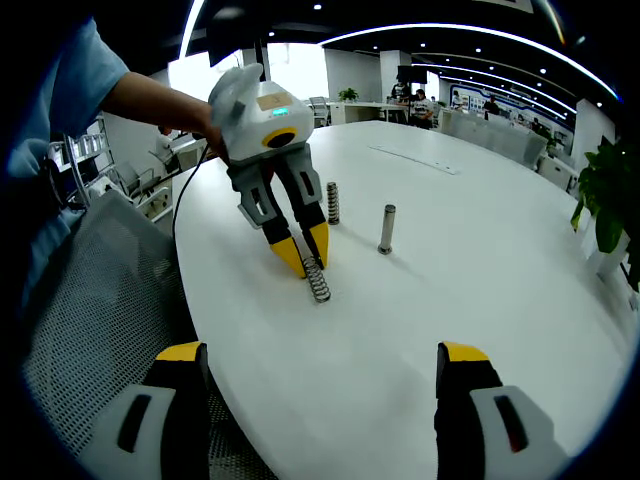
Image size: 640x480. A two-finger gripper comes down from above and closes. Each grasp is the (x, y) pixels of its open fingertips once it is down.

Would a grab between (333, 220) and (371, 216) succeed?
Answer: No

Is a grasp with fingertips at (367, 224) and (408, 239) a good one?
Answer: Yes

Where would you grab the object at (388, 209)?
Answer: [[381, 221], [394, 242]]

